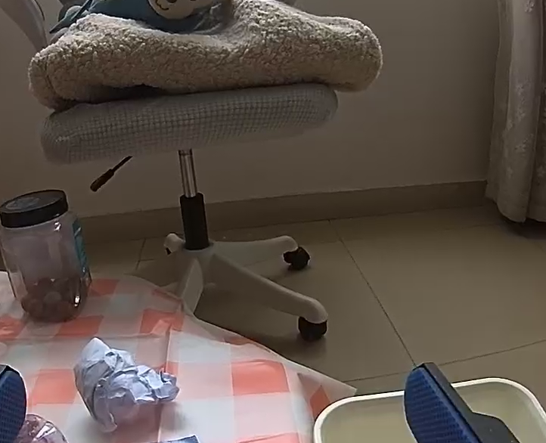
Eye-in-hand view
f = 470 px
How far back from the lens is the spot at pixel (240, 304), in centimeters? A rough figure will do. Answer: 108
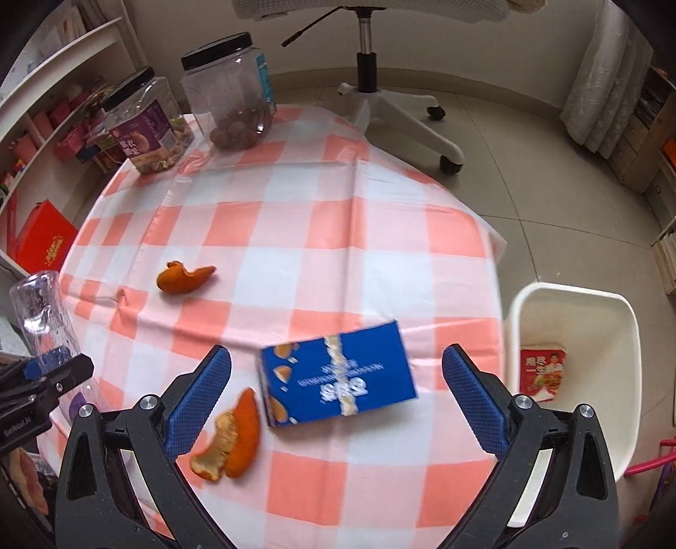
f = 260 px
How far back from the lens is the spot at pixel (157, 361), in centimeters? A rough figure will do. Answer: 19
